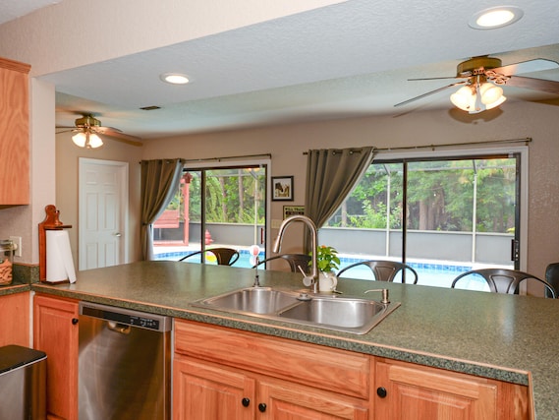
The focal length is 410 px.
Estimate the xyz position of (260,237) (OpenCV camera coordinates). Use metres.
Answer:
(-0.26, 0.38, 5.66)

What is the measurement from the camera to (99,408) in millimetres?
2112

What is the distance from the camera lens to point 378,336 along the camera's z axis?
1476mm

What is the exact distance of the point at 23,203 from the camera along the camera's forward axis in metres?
2.32

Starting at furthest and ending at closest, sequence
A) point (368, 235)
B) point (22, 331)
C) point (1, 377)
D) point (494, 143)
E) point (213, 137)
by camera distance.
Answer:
1. point (213, 137)
2. point (368, 235)
3. point (494, 143)
4. point (22, 331)
5. point (1, 377)

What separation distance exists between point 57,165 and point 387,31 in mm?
5026

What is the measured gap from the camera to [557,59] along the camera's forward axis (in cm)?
273

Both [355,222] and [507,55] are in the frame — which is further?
[355,222]

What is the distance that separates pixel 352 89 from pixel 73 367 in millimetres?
2842

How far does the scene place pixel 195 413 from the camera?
1.85 meters

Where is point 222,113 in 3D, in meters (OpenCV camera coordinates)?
(-0.63, -1.07, 4.53)

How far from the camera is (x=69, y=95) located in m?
3.82

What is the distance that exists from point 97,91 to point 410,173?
130 inches

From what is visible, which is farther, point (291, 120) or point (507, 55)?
point (291, 120)

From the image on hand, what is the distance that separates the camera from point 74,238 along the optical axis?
5.59 metres

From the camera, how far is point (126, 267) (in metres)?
2.98

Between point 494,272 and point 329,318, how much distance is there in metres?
1.31

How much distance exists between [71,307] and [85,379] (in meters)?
0.38

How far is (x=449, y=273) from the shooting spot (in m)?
4.82

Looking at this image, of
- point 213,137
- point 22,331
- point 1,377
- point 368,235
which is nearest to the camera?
point 1,377

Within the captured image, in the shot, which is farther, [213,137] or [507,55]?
[213,137]

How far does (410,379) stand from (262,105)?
328 cm

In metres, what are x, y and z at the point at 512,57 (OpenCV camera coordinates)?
(1.55, -1.01, 2.71)
